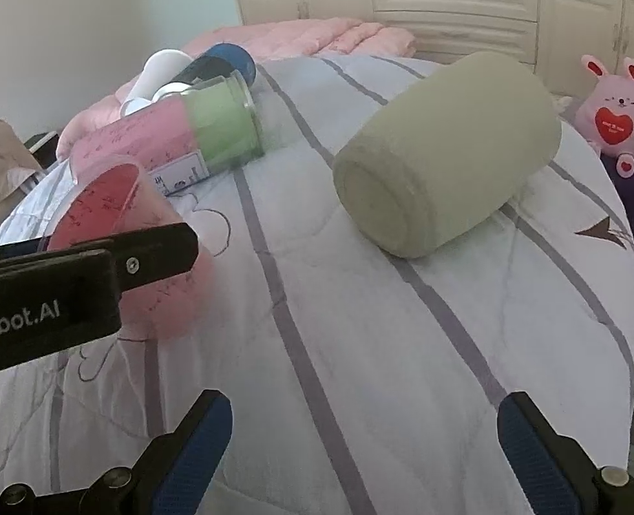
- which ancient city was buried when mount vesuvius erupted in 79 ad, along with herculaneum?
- pompeii
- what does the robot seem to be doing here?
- handling cups on a bed
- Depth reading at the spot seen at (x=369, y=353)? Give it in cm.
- 15.1 cm
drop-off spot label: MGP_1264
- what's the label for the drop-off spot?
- the drop-off spot is labelled MGP_1264.
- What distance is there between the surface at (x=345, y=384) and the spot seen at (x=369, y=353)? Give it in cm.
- 1.6 cm
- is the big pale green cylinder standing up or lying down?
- lying on its side
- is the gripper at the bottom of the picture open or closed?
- it's open, with its two fingers spread wide apart.
